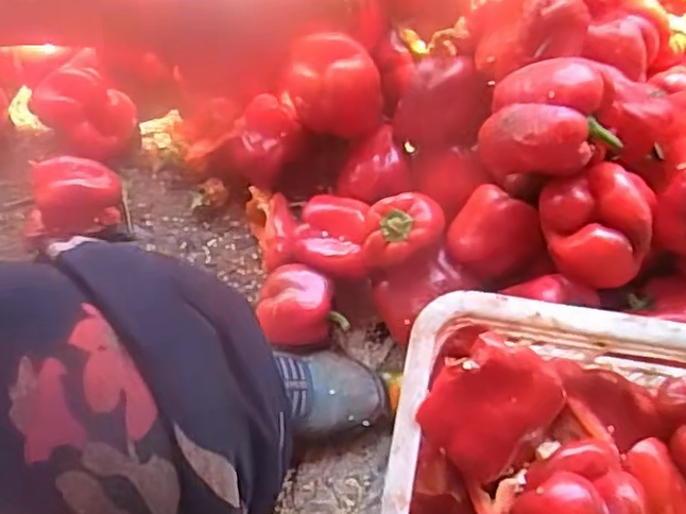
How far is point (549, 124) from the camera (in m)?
0.51
